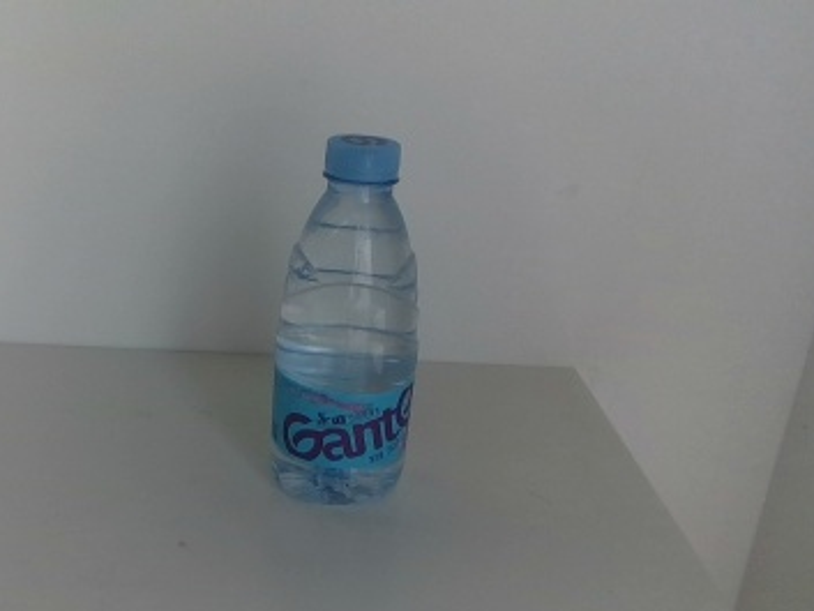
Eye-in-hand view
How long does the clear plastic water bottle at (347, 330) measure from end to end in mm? 169 mm
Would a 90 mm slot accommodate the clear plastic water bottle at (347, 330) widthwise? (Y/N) Y
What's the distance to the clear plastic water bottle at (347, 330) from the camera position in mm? 473 mm
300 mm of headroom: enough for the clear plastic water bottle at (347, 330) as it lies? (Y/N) Y
